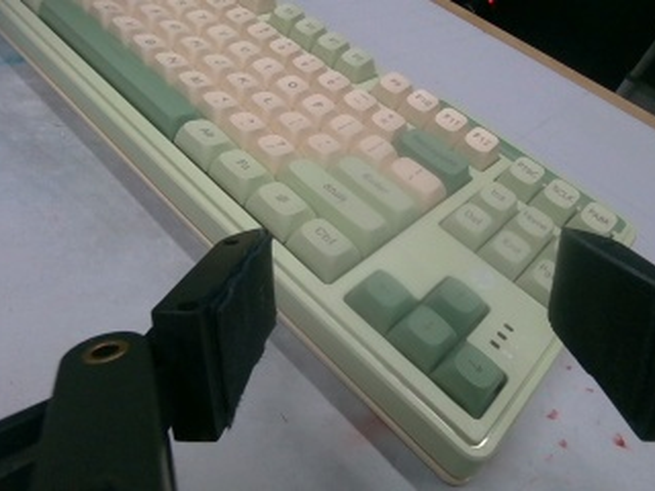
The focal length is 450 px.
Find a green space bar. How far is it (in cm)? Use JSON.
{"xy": [166, 107], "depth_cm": 18.7}
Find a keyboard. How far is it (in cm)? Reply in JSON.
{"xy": [287, 138], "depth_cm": 19.7}
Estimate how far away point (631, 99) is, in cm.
149.5
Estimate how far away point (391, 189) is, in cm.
18.5
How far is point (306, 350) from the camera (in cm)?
15.9
